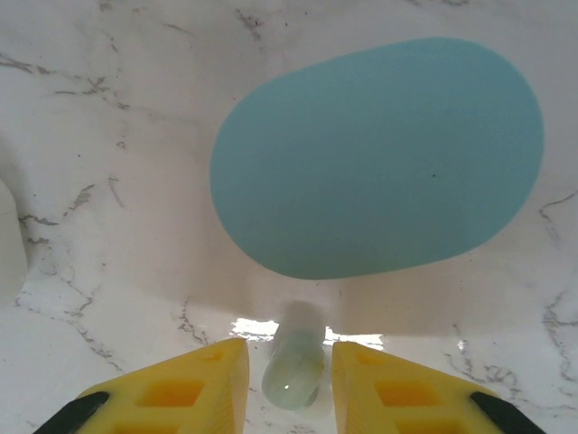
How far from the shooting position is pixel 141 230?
9.9 cm

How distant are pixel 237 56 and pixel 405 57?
0.124 feet

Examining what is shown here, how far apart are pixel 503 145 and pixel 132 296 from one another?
0.351 ft

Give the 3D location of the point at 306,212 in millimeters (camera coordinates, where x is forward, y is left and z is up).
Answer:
(91, -4, 2)

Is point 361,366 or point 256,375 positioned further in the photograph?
point 256,375

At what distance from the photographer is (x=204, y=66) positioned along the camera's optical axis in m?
0.08

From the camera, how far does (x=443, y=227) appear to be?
8.8 centimetres

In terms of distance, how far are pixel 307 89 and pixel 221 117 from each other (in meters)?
0.02

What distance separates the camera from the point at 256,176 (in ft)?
0.29

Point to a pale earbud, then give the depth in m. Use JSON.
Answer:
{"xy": [294, 369], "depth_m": 0.094}

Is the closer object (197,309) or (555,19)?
(555,19)

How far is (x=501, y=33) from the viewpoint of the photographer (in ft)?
0.25

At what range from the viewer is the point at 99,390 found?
0.211 ft

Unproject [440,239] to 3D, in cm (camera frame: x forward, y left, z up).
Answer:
(8.9, -3.8, -0.5)

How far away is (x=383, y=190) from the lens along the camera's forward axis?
0.283ft

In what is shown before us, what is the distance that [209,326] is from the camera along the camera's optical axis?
4.20 inches

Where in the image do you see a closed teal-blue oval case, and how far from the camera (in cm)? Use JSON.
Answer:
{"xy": [379, 158], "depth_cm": 8.4}

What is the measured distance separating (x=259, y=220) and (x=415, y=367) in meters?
0.05
